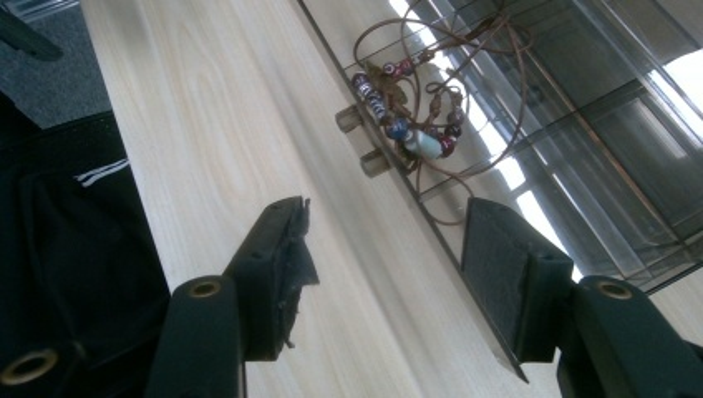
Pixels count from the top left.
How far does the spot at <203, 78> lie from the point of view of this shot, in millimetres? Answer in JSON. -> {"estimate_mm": 262}
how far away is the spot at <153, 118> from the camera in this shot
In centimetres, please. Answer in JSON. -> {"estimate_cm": 25.3}
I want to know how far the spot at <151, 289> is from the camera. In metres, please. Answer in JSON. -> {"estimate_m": 0.305}
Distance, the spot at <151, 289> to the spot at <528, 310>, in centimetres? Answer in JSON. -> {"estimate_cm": 31.5}
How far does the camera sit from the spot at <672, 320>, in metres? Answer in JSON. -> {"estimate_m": 0.211}
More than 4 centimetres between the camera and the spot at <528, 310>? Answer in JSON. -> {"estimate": true}
